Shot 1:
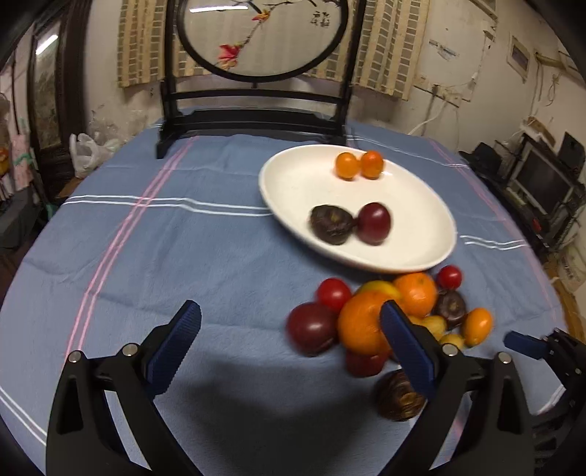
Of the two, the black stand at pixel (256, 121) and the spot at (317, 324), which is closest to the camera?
spot at (317, 324)
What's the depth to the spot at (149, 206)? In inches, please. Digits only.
9.6
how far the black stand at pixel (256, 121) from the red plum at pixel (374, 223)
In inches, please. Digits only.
12.4
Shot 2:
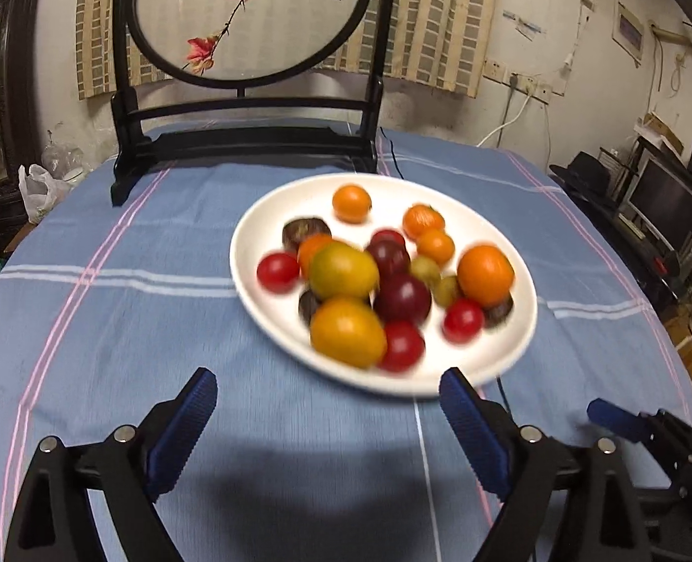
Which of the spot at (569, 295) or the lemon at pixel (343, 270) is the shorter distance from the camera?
lemon at pixel (343, 270)
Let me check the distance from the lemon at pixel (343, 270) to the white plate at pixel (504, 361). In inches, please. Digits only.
4.6
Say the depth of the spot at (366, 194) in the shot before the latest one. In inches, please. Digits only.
12.1
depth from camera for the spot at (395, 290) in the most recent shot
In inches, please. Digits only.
7.6
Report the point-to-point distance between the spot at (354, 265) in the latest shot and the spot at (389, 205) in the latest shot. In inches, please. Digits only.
7.1
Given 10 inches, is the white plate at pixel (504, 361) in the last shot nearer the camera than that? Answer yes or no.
Yes.
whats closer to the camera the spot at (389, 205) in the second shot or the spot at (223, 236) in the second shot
spot at (223, 236) in the second shot
